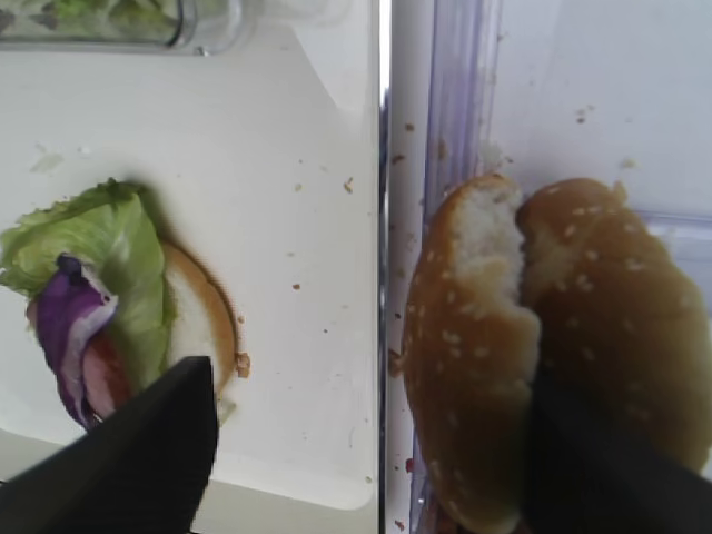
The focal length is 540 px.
Please give the horizontal and the vertical move that line up the jaws with the sesame bun halves located at (556,346). Use cm. -> Right 3.8 centimeters, up 1.8 centimeters.
I want to know how far the sesame bun halves located at (556,346) is from the camera. Use cm. -> 10.6 centimeters.
